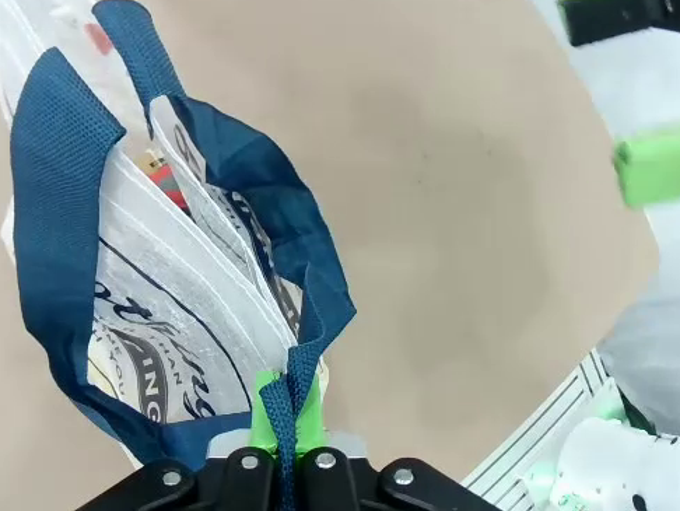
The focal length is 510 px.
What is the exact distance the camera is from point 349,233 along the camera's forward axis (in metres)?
0.45

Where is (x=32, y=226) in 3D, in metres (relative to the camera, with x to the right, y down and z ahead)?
(-0.090, -0.010, 0.131)

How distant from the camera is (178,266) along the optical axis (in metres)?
0.14

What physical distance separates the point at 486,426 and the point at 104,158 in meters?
0.47

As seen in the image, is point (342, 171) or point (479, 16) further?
point (479, 16)

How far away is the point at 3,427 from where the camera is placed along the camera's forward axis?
32.6 cm

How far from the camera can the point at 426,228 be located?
1.589ft

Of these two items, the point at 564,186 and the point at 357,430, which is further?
the point at 564,186

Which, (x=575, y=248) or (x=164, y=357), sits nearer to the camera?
(x=164, y=357)

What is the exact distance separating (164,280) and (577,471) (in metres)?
0.65

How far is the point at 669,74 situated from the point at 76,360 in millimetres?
789

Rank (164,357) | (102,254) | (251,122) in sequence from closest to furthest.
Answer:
(102,254), (164,357), (251,122)

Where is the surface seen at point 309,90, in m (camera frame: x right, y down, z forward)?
(-0.026, -0.153, 0.453)

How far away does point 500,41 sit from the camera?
550mm

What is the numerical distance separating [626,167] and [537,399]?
1.563ft

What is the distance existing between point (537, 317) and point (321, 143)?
300 millimetres

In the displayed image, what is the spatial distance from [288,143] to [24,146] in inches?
13.08

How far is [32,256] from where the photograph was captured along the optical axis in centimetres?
13.8

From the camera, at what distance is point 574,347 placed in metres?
0.55

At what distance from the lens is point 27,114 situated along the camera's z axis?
0.377 feet

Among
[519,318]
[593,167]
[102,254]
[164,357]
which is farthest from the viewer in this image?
[593,167]

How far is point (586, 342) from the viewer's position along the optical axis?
0.56m

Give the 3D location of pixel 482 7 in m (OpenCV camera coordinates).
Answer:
(0.174, -0.297, 0.547)
